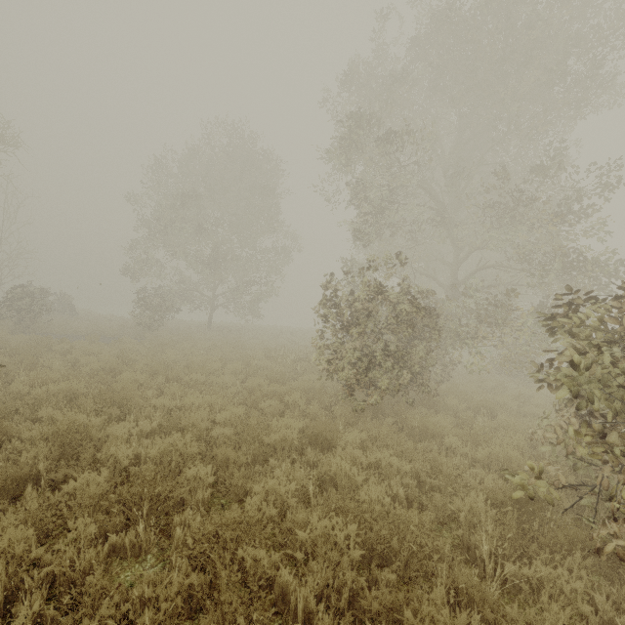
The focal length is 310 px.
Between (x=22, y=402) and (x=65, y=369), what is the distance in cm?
302

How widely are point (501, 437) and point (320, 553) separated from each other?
17.0 ft

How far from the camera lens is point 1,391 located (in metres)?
7.43

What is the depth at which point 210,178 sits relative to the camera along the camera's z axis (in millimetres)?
21891

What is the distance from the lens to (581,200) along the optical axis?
10.0m

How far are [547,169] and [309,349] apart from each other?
486 inches

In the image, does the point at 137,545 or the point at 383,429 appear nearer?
the point at 137,545

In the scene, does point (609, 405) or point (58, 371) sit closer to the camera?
point (609, 405)

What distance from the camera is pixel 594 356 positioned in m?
3.70

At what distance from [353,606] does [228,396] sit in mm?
5702

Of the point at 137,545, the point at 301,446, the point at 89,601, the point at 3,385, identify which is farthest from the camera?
the point at 3,385

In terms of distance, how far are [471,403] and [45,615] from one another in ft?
30.4

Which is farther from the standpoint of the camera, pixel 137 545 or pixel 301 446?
pixel 301 446

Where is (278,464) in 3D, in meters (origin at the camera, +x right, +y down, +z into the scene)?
(-0.55, 2.49, 5.13)

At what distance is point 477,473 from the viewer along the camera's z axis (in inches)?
209

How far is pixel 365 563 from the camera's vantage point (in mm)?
3543

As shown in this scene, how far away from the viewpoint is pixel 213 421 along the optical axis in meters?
6.91

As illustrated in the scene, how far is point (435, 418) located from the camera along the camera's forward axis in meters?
7.27

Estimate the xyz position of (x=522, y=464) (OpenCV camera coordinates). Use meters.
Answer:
(3.52, 2.54, 5.22)

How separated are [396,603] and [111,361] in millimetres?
9853

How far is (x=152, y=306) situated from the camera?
20.7 m

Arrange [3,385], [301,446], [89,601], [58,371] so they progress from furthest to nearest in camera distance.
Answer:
1. [58,371]
2. [3,385]
3. [301,446]
4. [89,601]

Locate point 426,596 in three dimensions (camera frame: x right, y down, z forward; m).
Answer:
(1.11, 2.77, 3.05)
